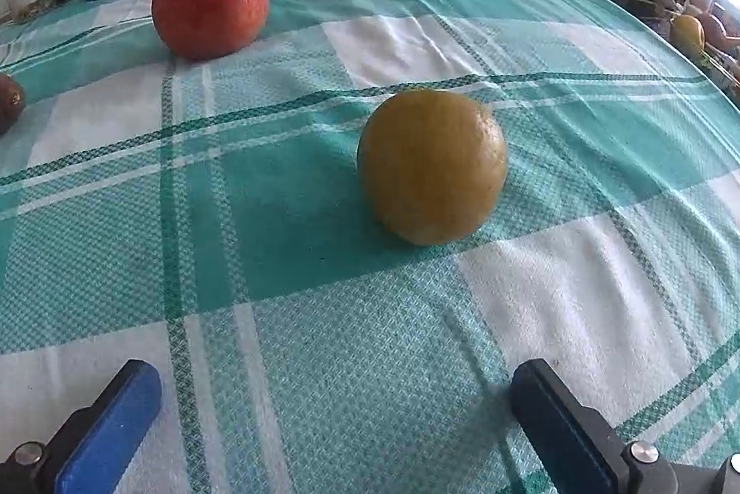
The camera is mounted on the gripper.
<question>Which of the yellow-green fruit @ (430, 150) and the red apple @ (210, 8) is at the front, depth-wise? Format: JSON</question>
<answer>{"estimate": "yellow-green fruit"}</answer>
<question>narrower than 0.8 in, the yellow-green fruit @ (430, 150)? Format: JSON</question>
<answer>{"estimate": false}</answer>
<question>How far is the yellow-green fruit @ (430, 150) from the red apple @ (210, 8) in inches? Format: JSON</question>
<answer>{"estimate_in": 5.8}</answer>
